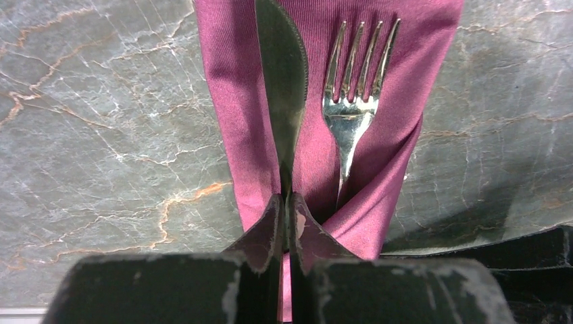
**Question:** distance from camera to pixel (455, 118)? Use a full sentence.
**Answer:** Pixel (455, 118) has a depth from the camera of 6.0 in.

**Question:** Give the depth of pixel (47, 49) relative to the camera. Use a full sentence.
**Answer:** From where the picture was taken, pixel (47, 49) is about 5.1 in away.

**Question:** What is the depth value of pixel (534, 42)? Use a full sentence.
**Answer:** Along the camera's viewing axis, pixel (534, 42) is 5.0 in out.

